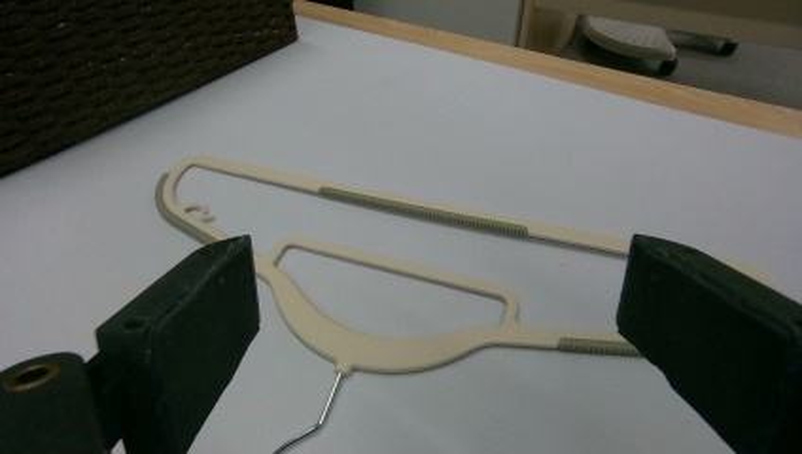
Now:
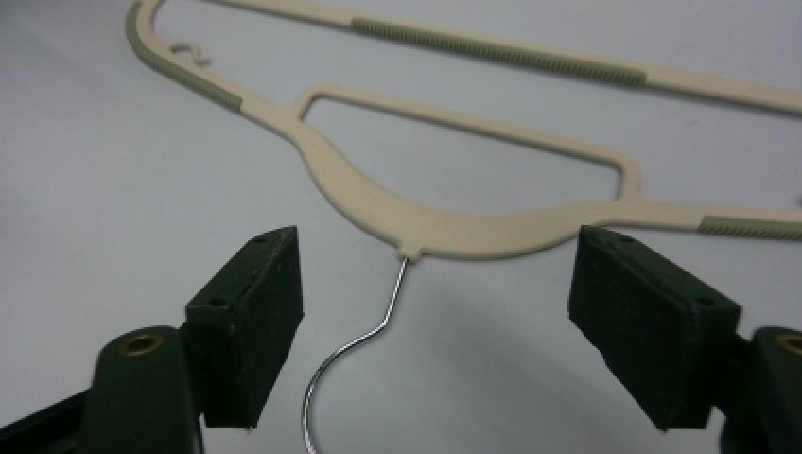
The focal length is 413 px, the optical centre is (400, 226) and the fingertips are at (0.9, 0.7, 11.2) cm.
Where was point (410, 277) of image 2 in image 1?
[342, 387]
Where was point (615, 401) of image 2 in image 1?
out of view
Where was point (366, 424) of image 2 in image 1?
out of view
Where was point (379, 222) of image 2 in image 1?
[323, 344]
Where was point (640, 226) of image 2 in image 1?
[515, 345]
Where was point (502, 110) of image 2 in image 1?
[424, 257]
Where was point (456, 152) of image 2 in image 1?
[387, 289]
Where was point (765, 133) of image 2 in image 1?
[612, 272]
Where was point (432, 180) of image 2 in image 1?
[367, 311]
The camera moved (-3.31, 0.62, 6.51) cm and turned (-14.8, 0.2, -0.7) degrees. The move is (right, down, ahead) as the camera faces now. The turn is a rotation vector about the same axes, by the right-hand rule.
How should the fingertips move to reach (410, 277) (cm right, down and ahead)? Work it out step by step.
Same point in image 1: (342, 387)
Lens distortion: small
With the camera's turn undone = (342, 387) rotated by (14.8, -0.2, 0.7) degrees = (343, 272)
Parallax in x = 343 − 410 = -67 px
Pixels from centre = 343 − 400 = -57 px
Depth = (focal length × move right − pixels from centre × move ahead) / parallax = (413 × (-3.31) − (-57) × 6.51) / (-67) = (-1367.03 − (-371.07)) / (-67) = -995.96 / (-67) = 14.9 cm
Right of the camera = (x − centre x) × depth / focal length = (410 − 400) × 14.9 / 413 = 0.4 cm
Down from the camera = (y − centre y) × depth / focal length = (277 − 226) × 14.9 / 413 = 1.8 cm
From the fingertips = (right, down, depth) − fingertips = (0.4, 1.8, 14.9) − (0.9, 0.7, 11.2) = (-0.5, 1.1, 3.7) cm
If I closed now, would that point be between the fingertips? no
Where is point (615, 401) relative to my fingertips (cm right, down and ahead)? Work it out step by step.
Same point in image 1: out of view, so can't triangulate
Depth ≈ 12.7 cm
Right of the camera = (x − centre x) × depth / focal length = (615 − 400) × 12.7 / 413 = 6.6 cm
Down from the camera = (y − centre y) × depth / focal length = (401 − 226) × 12.7 / 413 = 5.4 cm
From the fingertips = (right, down, depth) − fingertips = (6.6, 5.4, 12.7) − (0.9, 0.7, 11.2) = (5.7, 4.7, 1.5) cm
If I closed now, would that point be between the fingertips? no
